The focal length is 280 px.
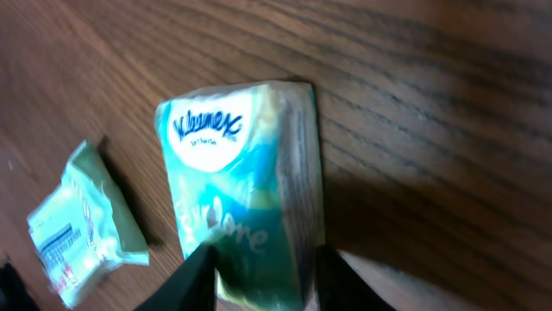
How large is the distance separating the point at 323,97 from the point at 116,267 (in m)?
0.196

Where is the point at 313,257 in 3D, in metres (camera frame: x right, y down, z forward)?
(0.013, 0.034, 0.092)

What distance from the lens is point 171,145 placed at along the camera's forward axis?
0.094 metres

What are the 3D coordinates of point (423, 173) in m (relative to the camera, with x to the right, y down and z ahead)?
(0.045, 0.006, 0.083)

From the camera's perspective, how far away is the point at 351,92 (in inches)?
3.50

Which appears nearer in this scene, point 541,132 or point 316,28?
point 541,132

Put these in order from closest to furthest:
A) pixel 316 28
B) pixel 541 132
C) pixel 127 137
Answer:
1. pixel 541 132
2. pixel 316 28
3. pixel 127 137

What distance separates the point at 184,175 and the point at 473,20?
3.63 inches

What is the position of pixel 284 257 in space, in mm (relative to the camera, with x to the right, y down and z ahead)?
(3, 30, 81)

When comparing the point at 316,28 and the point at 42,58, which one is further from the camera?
the point at 42,58

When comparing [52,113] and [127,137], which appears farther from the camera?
[52,113]

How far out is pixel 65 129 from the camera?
0.654 feet

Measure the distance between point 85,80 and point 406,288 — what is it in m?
0.200

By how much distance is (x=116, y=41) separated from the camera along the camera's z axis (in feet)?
0.481

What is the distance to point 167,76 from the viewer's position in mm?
132

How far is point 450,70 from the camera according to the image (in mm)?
74

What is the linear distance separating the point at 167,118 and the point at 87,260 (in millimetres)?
132

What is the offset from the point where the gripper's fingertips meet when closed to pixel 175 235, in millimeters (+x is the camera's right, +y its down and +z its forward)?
(-54, 10, 60)

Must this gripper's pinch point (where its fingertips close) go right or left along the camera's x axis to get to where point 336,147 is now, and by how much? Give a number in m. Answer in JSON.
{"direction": "right", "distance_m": 0.022}

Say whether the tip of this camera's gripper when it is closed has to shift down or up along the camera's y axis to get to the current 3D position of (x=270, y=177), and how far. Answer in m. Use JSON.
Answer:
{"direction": "up", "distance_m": 0.028}

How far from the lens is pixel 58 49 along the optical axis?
0.181 m

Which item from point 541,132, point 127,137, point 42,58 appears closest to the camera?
point 541,132

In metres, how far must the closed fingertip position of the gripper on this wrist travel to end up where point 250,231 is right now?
0.020

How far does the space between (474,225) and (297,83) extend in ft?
0.219

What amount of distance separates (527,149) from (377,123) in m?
0.037

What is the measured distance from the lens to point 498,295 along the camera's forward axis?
0.260 feet

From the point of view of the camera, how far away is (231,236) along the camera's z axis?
83mm
